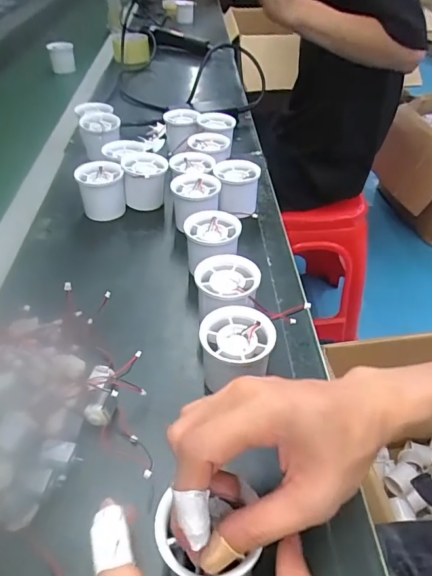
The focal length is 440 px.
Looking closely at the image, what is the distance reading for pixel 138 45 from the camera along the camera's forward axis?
1025mm

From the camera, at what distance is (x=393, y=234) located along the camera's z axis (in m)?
1.765

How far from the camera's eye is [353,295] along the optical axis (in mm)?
1225

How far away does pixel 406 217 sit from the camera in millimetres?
1699

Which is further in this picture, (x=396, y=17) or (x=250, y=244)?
(x=396, y=17)

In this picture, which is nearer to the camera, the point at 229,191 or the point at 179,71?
the point at 229,191

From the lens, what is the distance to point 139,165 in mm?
537

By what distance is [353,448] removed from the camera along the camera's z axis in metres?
0.218

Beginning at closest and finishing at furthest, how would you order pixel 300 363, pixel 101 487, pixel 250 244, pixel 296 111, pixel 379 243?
pixel 101 487, pixel 300 363, pixel 250 244, pixel 296 111, pixel 379 243

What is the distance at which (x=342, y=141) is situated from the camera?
914 millimetres

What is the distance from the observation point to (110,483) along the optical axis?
29.7cm

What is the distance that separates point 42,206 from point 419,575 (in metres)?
0.581

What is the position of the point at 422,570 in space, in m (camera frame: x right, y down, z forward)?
(0.180, 0.247, 0.378)

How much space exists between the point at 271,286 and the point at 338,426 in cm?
24.2

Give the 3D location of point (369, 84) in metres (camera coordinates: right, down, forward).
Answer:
(0.277, -0.366, 0.784)

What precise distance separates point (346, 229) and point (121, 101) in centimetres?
60.1

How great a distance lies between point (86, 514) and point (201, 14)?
1.488m

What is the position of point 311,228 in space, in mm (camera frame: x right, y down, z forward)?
(236, -148, 1079)

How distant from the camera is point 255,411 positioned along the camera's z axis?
200mm

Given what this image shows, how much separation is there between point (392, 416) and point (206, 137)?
1.551 ft

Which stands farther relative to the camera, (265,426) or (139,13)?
(139,13)

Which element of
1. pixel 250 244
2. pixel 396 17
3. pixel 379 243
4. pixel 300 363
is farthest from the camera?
pixel 379 243

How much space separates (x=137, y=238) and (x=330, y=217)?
2.247 ft
